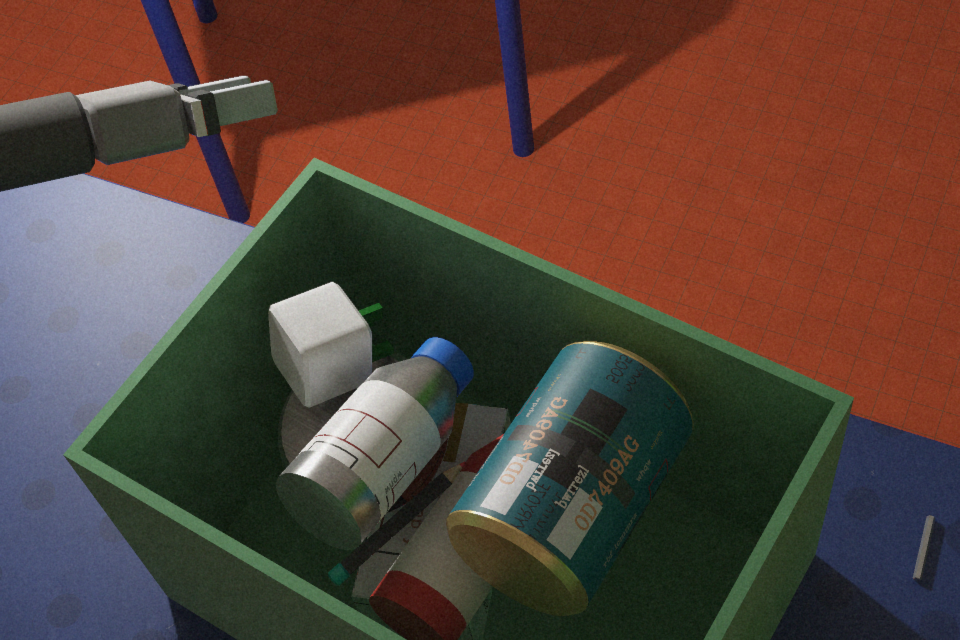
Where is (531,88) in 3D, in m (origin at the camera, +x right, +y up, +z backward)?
(0.070, 0.313, -1.889)

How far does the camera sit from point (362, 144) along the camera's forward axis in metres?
1.863

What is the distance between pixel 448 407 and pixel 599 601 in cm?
16.4

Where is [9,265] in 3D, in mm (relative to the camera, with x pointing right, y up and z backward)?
(-313, 36, -930)

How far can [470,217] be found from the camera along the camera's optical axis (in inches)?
69.99

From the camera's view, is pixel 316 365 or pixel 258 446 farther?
pixel 258 446

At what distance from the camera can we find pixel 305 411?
72.3 cm

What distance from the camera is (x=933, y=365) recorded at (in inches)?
62.79

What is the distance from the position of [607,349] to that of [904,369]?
1041 millimetres

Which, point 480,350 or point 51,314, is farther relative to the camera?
point 51,314

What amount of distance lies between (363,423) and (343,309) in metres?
0.076

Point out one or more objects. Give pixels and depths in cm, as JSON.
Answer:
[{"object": "can", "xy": [571, 477], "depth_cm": 61.1}, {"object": "bottle", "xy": [375, 445], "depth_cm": 63.6}]

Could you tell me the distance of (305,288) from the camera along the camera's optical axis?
0.766 m

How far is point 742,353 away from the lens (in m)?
0.640

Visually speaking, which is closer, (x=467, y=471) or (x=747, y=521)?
(x=467, y=471)

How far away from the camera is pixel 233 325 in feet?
2.352

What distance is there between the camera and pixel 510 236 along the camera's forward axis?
1755mm

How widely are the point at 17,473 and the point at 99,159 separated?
214mm
